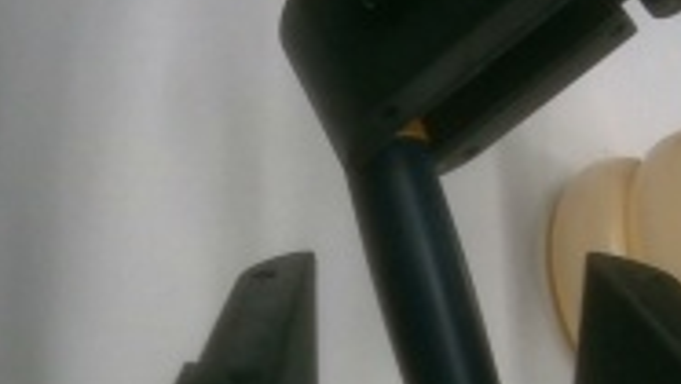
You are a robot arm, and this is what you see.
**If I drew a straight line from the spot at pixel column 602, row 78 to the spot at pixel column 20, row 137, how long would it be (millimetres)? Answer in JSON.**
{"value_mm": 293}

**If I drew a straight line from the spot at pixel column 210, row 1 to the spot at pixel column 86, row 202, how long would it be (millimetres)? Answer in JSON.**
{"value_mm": 68}

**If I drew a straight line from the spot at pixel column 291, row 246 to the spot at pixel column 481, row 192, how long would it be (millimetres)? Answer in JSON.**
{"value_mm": 95}

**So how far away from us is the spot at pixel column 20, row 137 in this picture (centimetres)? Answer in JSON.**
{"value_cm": 15.8}

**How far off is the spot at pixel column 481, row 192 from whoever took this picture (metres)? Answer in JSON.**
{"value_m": 0.273}

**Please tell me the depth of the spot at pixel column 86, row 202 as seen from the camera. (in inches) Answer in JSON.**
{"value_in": 6.4}

